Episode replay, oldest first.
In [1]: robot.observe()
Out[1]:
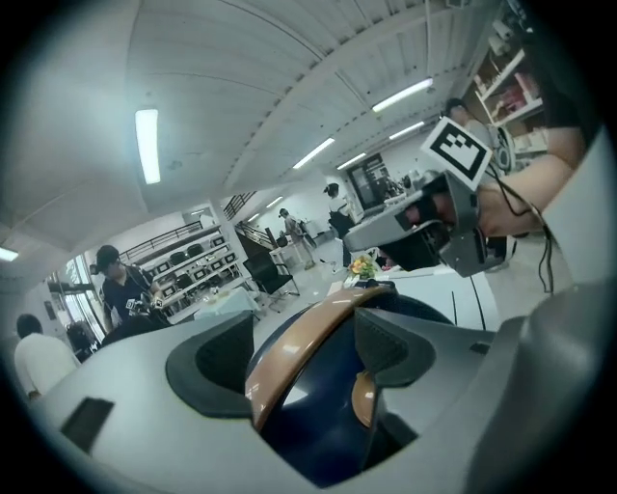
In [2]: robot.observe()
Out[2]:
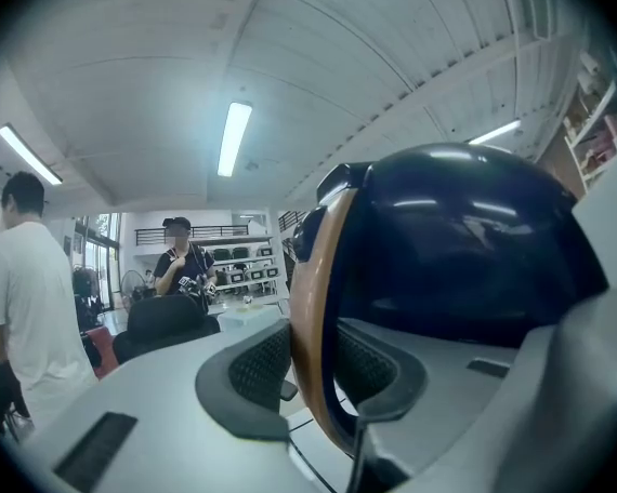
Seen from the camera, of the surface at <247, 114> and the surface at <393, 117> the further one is the surface at <393, 117>.
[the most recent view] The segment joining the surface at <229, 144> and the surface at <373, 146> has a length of 7 ft.
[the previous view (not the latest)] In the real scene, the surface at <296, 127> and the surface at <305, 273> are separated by 10 ft, point to point.
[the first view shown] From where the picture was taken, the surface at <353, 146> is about 14 ft away.
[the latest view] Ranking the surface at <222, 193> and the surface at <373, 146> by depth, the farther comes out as the surface at <222, 193>.
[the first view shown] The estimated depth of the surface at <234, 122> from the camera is 5 ft.
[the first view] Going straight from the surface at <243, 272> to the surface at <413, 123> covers 21 ft.
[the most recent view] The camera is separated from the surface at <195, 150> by 6 ft.
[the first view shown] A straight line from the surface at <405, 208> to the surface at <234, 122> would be 8 ft long.
